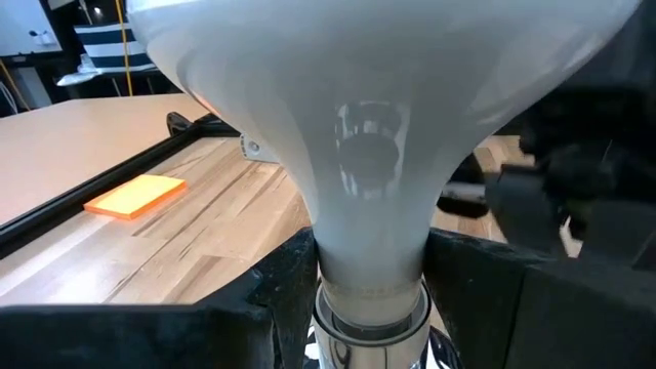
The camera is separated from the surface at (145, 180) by 39.9 cm.
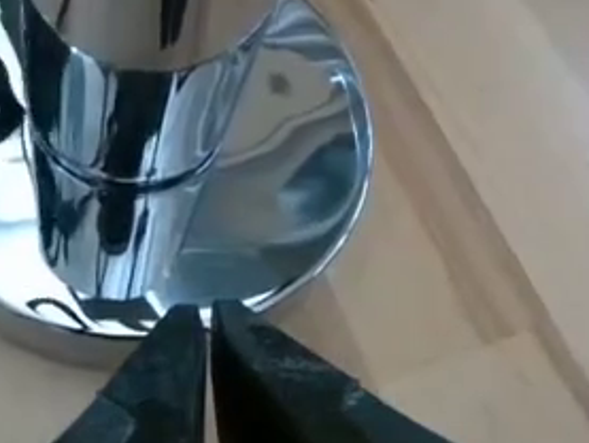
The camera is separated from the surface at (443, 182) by 18.0 cm.
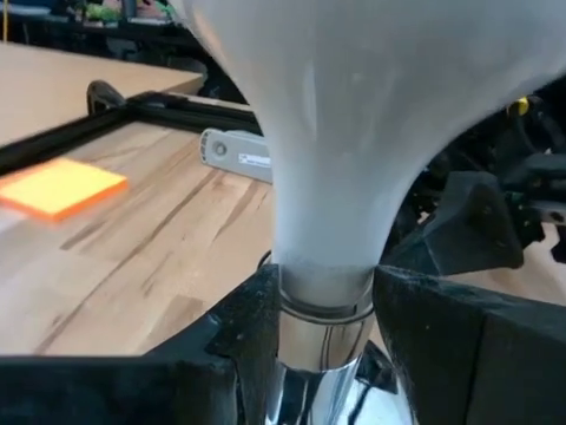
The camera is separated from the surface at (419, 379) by 8.0 cm.
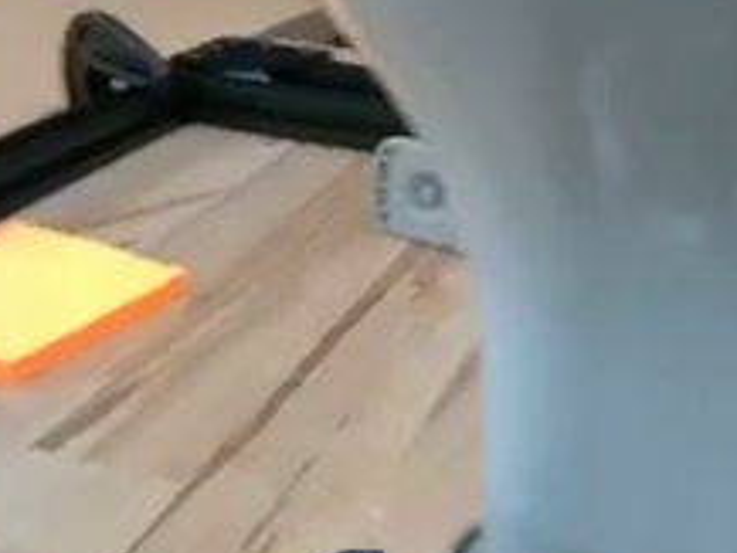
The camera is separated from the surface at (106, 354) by 33.1 cm.
